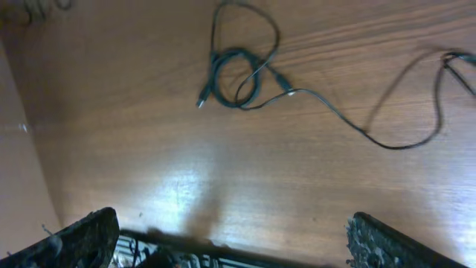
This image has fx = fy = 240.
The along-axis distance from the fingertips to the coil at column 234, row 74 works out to 314 mm.
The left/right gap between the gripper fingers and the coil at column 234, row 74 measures 4 mm left.
